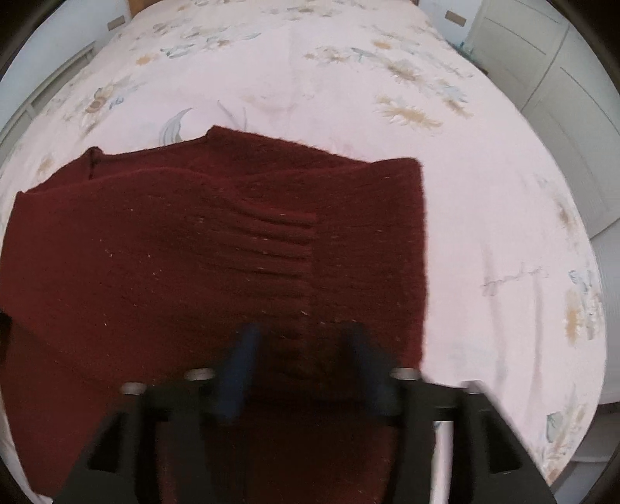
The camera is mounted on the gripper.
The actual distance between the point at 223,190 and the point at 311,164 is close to 6.9 cm.
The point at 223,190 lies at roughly 15.9 cm from the camera.
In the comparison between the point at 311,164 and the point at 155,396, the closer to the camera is the point at 155,396.
